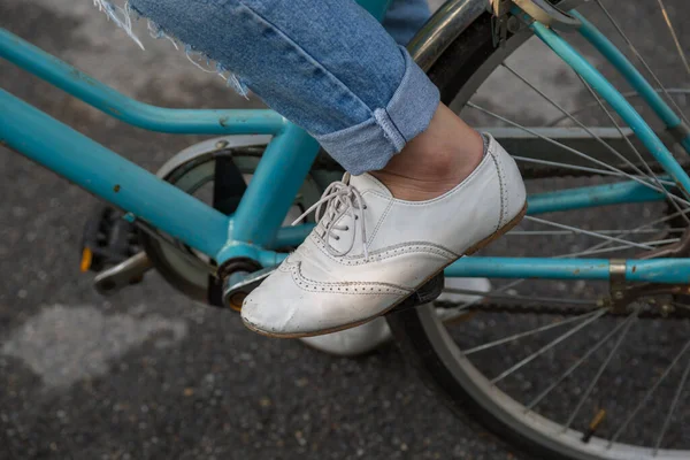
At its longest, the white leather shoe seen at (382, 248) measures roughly 25.5 cm.
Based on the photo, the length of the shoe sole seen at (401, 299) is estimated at 24.6 cm.
